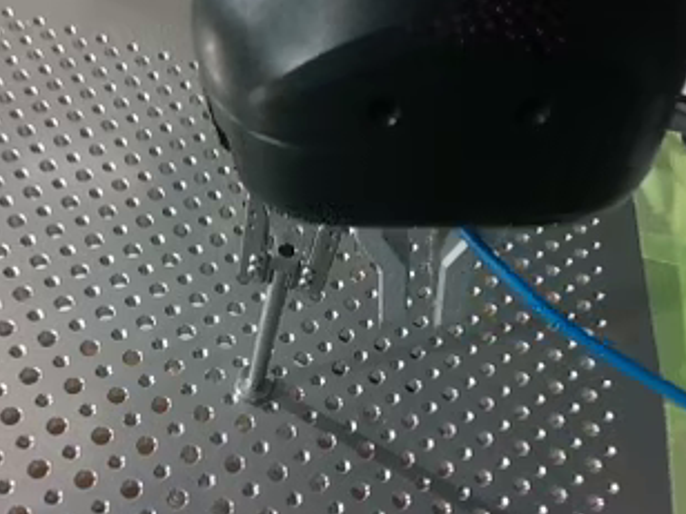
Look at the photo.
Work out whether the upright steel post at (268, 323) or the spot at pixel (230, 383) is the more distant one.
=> The spot at pixel (230, 383)
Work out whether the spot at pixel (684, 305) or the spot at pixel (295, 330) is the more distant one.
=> The spot at pixel (684, 305)
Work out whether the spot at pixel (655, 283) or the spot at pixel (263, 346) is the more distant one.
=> The spot at pixel (655, 283)
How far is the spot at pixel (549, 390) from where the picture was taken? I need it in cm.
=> 36.8 cm
